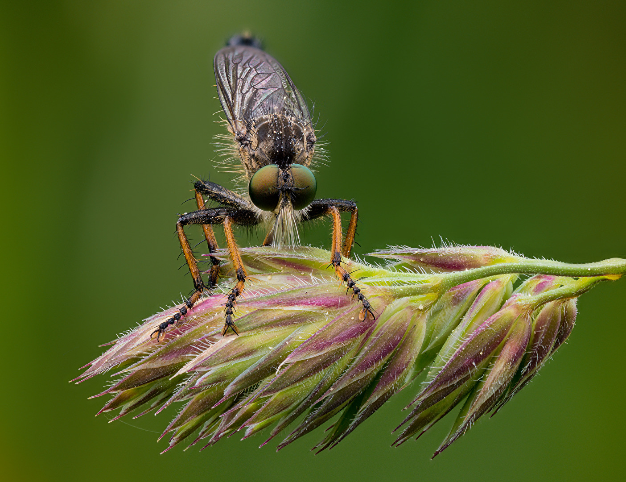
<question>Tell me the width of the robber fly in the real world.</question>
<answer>approximately 0.006 metres</answer>
